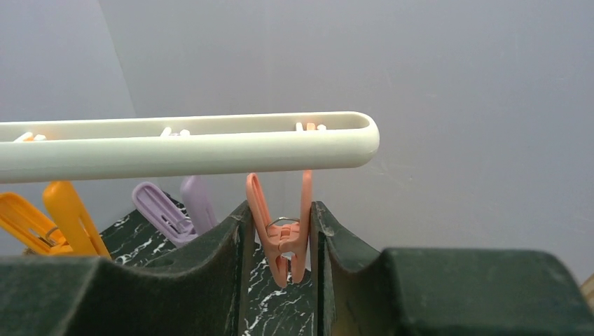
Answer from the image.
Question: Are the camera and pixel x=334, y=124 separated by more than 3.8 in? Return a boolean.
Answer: true

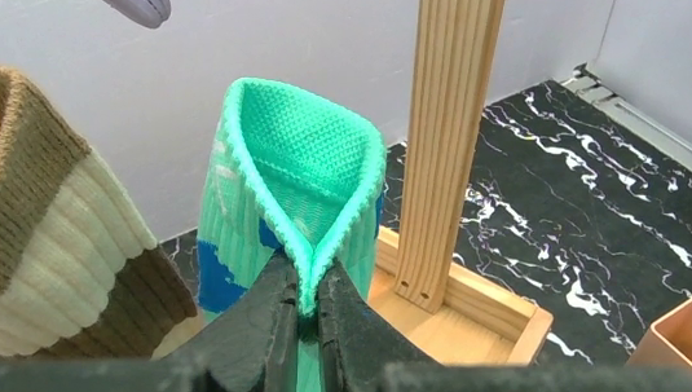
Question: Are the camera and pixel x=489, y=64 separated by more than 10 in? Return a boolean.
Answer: true

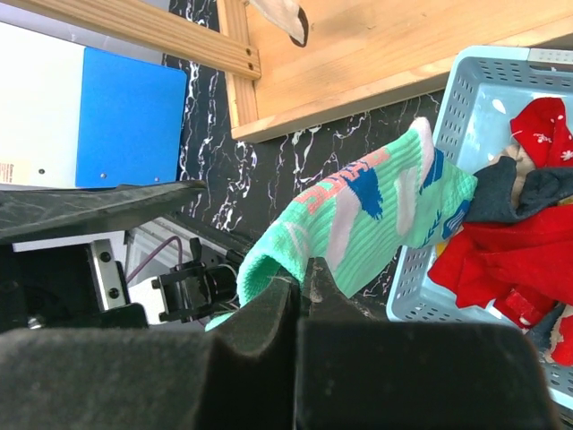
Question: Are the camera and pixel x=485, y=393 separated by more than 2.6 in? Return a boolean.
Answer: false

